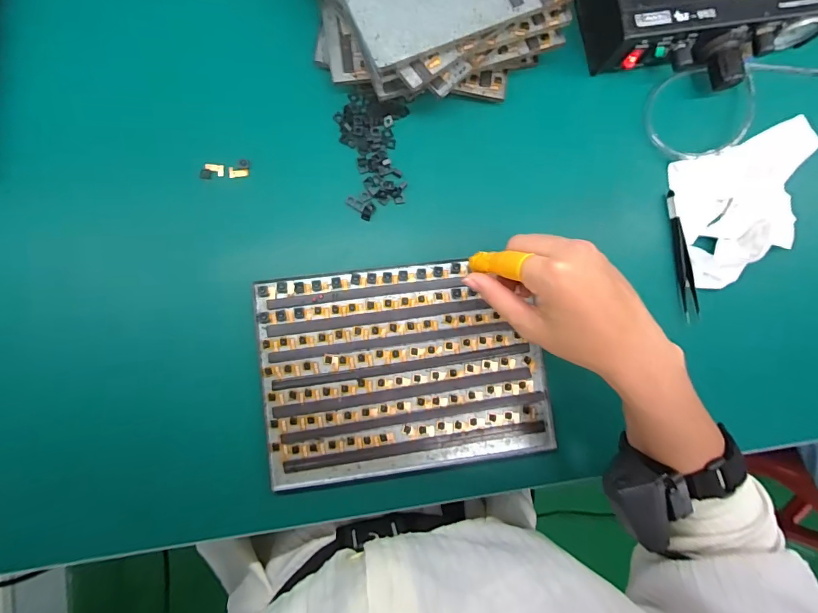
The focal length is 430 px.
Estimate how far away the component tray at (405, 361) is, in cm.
38.3
